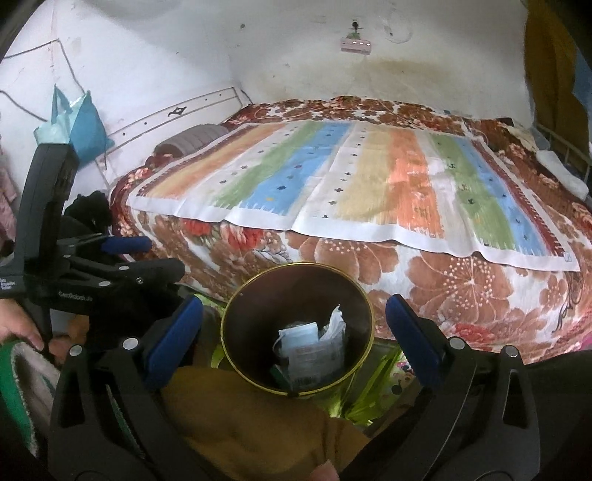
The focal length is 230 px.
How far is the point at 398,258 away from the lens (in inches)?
13.78

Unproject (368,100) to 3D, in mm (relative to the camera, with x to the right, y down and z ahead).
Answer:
(463, -827, 1186)

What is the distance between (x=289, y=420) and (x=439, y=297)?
315 mm

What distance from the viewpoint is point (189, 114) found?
119.6 cm

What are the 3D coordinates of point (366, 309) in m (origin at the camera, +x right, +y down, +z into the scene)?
(0.117, 0.123, 0.342)

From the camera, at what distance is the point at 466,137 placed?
0.817 metres

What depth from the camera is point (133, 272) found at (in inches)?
4.56

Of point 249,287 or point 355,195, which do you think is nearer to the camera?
point 249,287

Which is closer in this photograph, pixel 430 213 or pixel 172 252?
pixel 430 213

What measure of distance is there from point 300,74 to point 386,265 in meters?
1.467

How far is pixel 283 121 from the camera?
3.899 ft

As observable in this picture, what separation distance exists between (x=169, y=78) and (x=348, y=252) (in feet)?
4.792

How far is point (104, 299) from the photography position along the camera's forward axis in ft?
0.288

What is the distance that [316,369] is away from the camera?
0.348 m

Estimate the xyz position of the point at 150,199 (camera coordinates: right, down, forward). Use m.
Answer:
(-0.468, -0.113, 0.628)

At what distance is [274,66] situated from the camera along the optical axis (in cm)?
129.7

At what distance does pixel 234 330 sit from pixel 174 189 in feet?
1.617

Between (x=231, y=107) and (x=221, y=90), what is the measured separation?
6.44 inches

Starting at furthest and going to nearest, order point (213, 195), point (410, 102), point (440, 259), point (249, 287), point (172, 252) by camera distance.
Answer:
point (410, 102), point (172, 252), point (213, 195), point (249, 287), point (440, 259)

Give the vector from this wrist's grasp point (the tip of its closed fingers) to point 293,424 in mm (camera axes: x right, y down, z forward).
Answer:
(-2, 251, 125)

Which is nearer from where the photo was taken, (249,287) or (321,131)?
(249,287)

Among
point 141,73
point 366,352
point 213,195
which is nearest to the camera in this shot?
point 366,352

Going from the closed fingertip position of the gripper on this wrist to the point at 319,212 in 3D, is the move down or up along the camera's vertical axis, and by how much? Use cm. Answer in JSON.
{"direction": "up", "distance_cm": 7.7}

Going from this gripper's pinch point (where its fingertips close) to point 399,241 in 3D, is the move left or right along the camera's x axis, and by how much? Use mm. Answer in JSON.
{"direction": "right", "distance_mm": 175}

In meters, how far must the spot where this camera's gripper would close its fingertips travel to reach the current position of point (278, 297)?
0.347

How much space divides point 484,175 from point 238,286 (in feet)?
2.804

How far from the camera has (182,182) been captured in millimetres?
667
